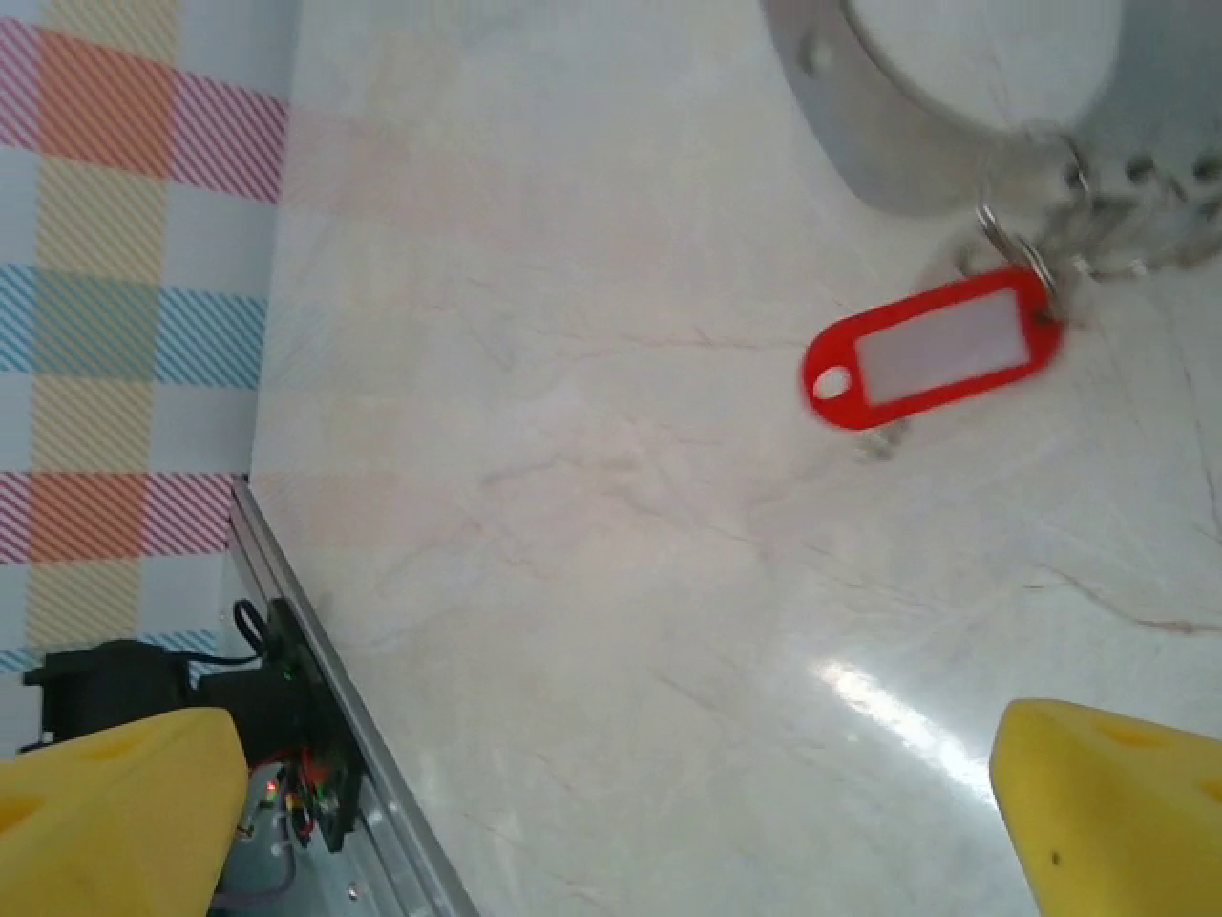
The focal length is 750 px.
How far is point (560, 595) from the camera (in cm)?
26.7
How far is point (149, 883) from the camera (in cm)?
7.7
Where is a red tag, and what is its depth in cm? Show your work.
Position in the image: (951, 342)
Edge pixels: (912, 296), (947, 401)
Apparent size = √((947 − 912)² + (401 − 296)²) = 111 px
True size ≈ 2.1 cm
Depth = focal length × true size ÷ apparent size = 750 × 2.1 ÷ 111 = 14.2 cm
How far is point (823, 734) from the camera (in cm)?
17.6
